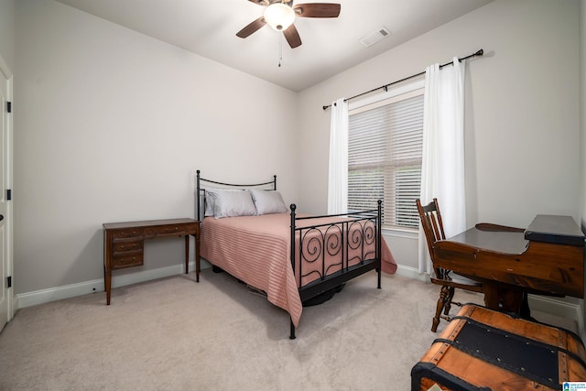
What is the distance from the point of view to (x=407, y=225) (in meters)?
3.09

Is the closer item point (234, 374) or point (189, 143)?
point (234, 374)

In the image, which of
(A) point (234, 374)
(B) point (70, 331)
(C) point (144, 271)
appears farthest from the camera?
(C) point (144, 271)

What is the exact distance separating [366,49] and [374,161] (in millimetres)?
1486

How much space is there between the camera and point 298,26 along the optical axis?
270 cm

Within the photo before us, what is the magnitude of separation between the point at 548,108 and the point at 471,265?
1893 millimetres

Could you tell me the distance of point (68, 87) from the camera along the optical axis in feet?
8.03

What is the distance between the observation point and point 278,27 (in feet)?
6.73

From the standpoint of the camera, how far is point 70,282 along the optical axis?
8.07 feet

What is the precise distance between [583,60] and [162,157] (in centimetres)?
396

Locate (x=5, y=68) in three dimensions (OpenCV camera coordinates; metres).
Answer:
(-2.32, -1.02, 1.91)

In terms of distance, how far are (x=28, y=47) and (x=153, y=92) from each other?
3.45ft

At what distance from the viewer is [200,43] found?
3.05 metres

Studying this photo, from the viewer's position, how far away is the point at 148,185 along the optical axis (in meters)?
2.93

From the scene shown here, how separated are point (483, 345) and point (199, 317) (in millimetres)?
1971

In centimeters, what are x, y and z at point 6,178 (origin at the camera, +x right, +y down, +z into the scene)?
(-237, -14, 197)

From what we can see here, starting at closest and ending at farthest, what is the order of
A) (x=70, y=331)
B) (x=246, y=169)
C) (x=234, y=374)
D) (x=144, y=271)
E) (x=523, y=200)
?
(x=234, y=374), (x=70, y=331), (x=523, y=200), (x=144, y=271), (x=246, y=169)

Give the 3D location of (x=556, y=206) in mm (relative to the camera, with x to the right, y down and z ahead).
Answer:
(2320, 97, 2092)

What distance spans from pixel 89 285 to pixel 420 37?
4.74 metres

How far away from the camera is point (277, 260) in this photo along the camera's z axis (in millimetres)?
1847

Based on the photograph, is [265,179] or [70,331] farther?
[265,179]

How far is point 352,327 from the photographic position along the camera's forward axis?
1.89 m

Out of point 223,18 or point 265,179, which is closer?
point 223,18
